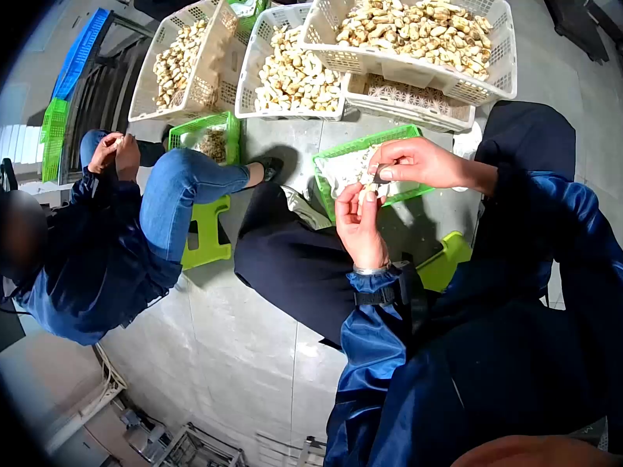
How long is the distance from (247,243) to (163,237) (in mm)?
277

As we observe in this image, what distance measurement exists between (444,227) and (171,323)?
141.4 cm

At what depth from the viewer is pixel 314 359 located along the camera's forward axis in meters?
0.929

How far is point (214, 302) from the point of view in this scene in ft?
3.371

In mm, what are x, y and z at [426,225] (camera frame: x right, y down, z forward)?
(387, -28, 745)

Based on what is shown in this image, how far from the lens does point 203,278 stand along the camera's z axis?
1022mm

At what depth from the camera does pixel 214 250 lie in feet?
2.824

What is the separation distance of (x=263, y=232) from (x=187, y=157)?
9.10 inches

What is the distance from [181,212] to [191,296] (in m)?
0.756

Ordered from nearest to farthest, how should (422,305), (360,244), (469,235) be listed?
1. (360,244)
2. (422,305)
3. (469,235)

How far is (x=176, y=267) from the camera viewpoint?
2.036ft

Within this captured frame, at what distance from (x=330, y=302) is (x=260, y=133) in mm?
728

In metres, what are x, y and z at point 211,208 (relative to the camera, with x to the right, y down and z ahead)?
(-0.371, -0.090, 0.828)

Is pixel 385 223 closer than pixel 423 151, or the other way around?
pixel 423 151

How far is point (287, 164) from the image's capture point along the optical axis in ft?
2.705

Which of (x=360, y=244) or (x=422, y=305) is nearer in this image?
(x=360, y=244)

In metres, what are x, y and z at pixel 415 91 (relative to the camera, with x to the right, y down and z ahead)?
(0.319, -0.459, 0.614)

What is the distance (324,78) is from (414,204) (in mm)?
517

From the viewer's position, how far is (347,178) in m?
0.792

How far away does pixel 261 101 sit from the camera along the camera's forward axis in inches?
28.57

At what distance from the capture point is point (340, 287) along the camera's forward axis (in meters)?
0.361

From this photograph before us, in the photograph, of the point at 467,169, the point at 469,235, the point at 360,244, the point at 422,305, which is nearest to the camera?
the point at 467,169
